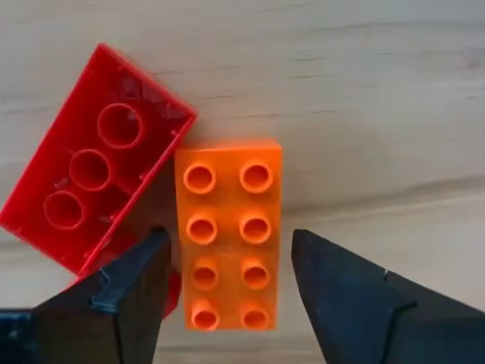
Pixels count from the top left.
If you average the pixel positions of the orange block seen at (227, 175) and the red block seen at (117, 130), is the result to the right or left of the red block seen at (117, 130)? Answer: right
Moving the red block seen at (117, 130) the least distance sideways to touch a side border, which border, left or right, would it touch? Answer: left
